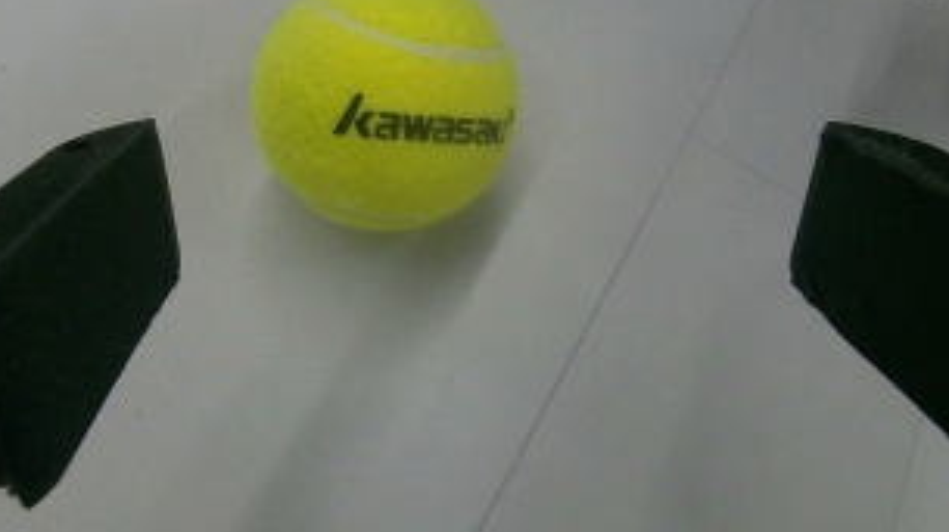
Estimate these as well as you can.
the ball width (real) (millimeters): 61
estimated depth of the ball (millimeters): 143
